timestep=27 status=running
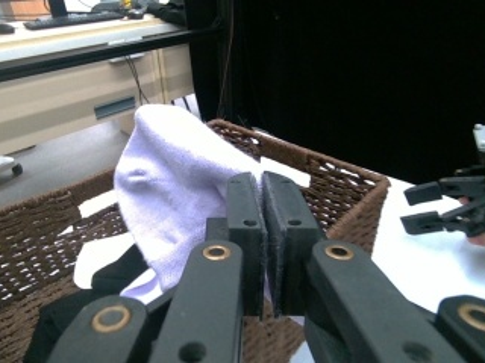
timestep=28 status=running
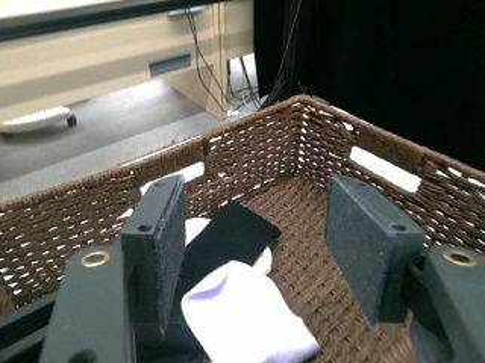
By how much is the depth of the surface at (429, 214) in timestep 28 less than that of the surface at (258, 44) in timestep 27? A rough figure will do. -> 126 centimeters
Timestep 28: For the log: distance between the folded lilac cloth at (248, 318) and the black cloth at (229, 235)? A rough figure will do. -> 10 centimeters
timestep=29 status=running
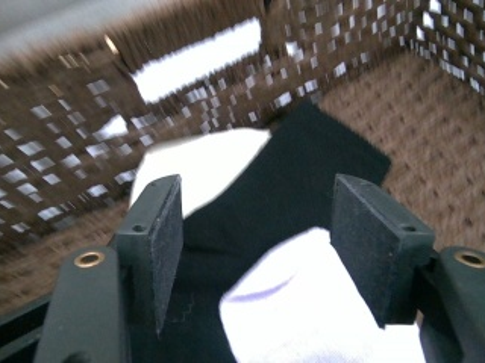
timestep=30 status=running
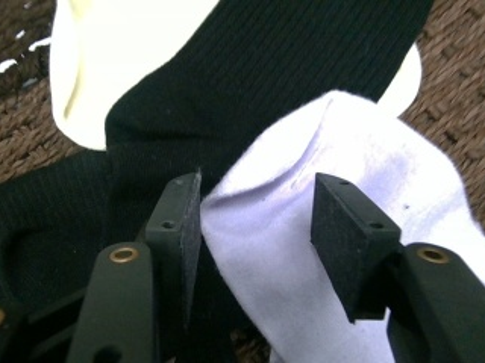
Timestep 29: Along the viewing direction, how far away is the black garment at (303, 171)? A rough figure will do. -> 20 centimeters
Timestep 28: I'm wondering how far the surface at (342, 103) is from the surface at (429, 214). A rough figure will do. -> 132 centimeters
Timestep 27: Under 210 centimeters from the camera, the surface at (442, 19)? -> yes
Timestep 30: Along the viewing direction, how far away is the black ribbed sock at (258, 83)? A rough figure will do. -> 12 centimeters
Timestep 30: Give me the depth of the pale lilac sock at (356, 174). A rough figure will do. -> 10 centimeters
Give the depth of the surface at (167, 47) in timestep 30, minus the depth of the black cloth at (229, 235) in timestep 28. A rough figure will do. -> -23 centimeters
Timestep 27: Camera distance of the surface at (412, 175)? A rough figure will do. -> 127 centimeters
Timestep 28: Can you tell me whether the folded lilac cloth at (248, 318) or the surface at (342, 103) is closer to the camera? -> the folded lilac cloth at (248, 318)
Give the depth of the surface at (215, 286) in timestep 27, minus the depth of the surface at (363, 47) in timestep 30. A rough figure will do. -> -6 centimeters
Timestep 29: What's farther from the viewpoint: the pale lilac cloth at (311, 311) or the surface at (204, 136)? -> the surface at (204, 136)
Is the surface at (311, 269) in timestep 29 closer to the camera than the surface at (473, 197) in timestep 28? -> yes
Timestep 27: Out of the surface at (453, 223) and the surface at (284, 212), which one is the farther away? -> the surface at (453, 223)
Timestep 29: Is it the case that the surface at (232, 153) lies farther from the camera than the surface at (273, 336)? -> yes
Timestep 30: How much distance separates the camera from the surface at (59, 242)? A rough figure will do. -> 12 centimeters
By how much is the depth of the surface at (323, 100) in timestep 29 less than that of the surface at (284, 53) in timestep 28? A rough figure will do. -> 128 centimeters
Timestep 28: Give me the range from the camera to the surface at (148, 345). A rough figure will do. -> 26 centimeters
